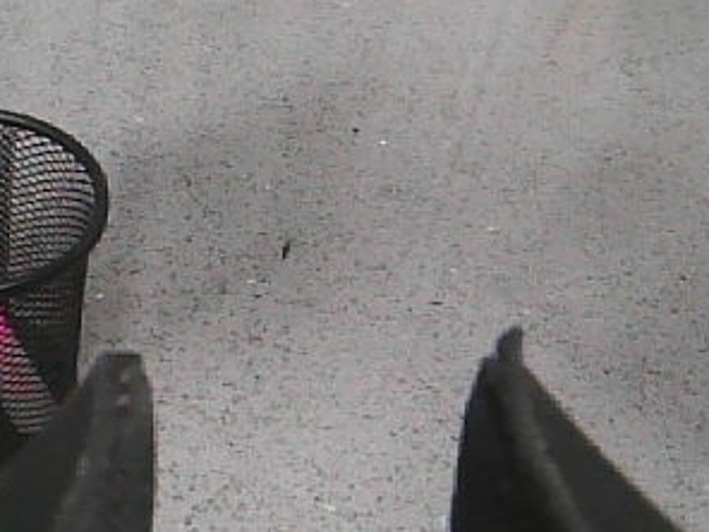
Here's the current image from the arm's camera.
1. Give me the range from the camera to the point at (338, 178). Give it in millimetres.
560 mm
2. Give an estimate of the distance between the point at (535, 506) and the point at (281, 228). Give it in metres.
0.435 m
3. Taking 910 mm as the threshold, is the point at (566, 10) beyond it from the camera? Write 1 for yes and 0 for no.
0
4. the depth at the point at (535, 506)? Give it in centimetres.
9.4 cm
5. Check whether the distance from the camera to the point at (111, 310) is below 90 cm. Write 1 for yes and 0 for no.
1
